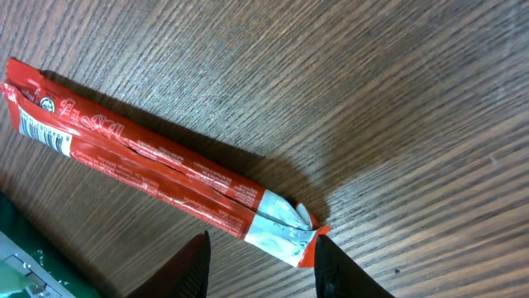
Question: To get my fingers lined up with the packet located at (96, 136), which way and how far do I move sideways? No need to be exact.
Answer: Left: 0.07 metres.

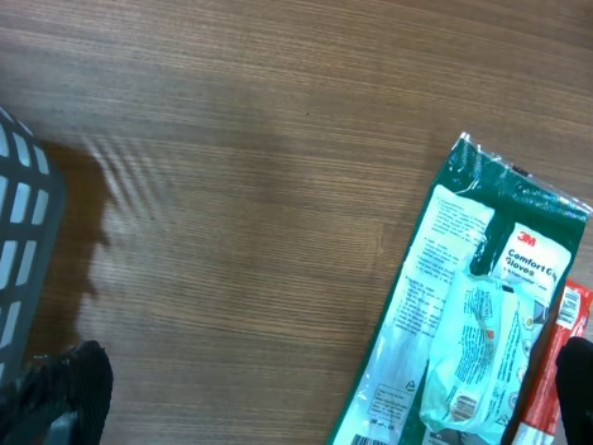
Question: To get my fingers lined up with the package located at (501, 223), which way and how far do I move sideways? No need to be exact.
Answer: Right: 0.13 metres.

